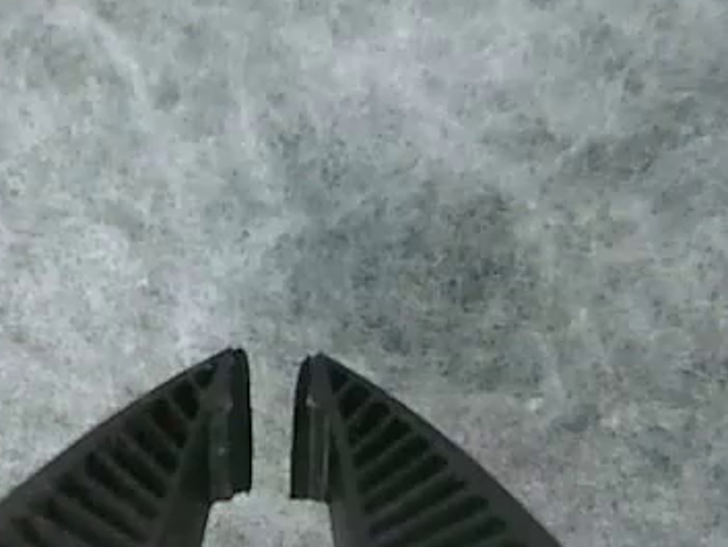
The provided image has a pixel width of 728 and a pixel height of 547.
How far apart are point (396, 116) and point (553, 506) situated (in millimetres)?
68

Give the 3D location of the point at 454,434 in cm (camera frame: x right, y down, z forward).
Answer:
(1.4, 2.6, 15.0)

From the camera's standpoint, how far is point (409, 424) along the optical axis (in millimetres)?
112

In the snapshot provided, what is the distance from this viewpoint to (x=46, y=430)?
142mm

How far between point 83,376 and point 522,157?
0.247 ft

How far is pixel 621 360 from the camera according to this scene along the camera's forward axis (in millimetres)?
151

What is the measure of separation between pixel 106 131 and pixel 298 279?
3.6 centimetres

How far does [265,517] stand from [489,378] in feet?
0.137

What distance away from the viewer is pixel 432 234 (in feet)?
0.470

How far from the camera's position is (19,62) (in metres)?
0.132

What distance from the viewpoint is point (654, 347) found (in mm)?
151

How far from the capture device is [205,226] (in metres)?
0.139

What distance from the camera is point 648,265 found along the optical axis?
0.487 feet

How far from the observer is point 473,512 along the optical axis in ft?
0.320

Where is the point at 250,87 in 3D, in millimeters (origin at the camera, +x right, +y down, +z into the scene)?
(-17, -28, 136)

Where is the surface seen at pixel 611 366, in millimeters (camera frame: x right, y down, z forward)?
(39, 15, 151)

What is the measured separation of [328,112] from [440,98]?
17 millimetres
